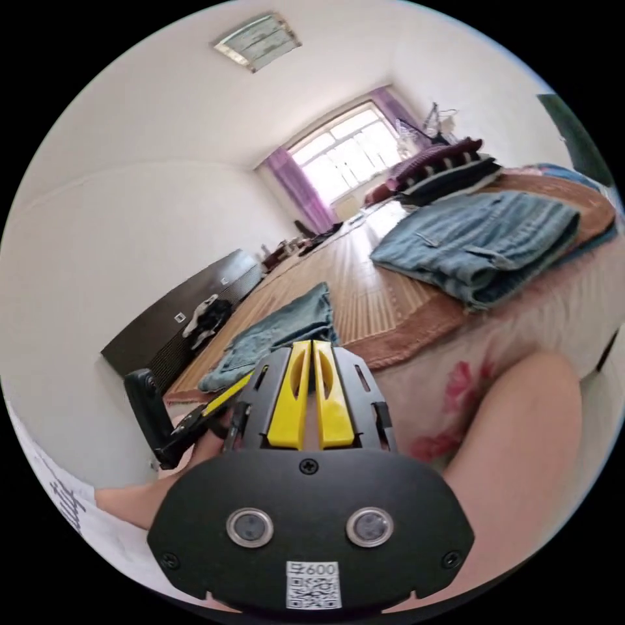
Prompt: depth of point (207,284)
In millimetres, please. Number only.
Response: 2114

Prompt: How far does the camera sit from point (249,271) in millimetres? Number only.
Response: 2822

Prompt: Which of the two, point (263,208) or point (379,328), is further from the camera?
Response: point (263,208)

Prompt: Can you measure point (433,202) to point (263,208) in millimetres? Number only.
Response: 4424

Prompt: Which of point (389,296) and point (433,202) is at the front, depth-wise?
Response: point (389,296)

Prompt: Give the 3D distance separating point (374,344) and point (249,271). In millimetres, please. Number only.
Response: 2878

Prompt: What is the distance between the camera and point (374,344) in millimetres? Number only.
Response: 303

